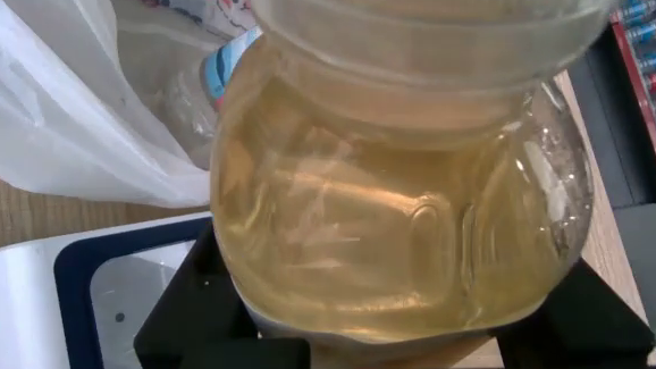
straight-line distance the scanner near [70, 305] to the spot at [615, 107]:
2.168 meters.
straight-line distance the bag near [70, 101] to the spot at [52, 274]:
0.074 meters.
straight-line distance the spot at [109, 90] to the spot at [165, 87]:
0.115 meters.
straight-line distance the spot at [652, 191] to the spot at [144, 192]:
2.149 meters.
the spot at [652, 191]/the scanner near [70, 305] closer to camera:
The scanner near [70, 305].
